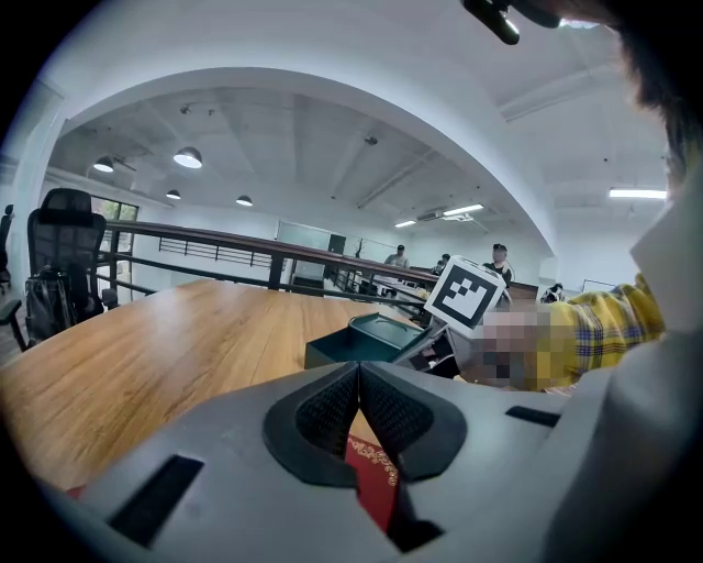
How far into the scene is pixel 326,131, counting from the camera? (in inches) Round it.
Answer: 104
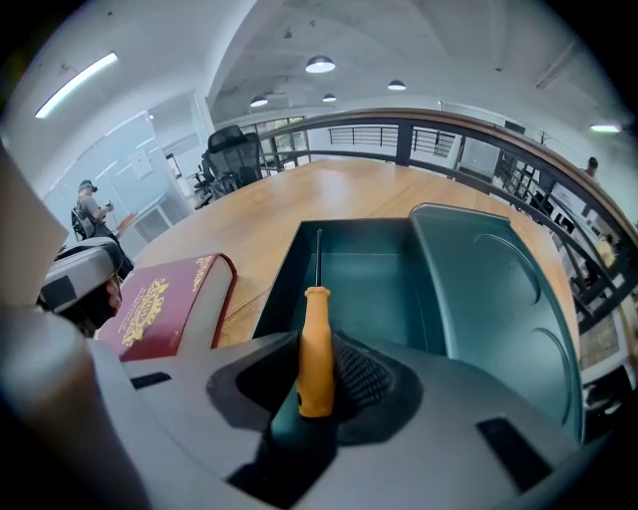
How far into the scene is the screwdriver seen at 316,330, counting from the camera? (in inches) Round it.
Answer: 4
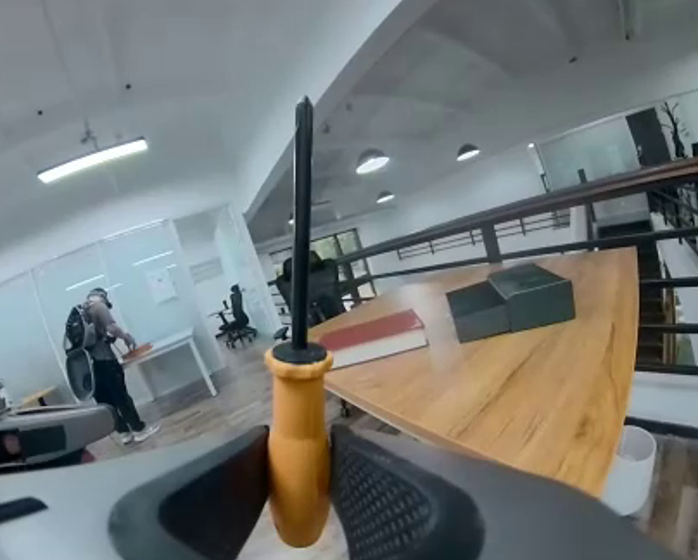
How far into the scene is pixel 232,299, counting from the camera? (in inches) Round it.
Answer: 185
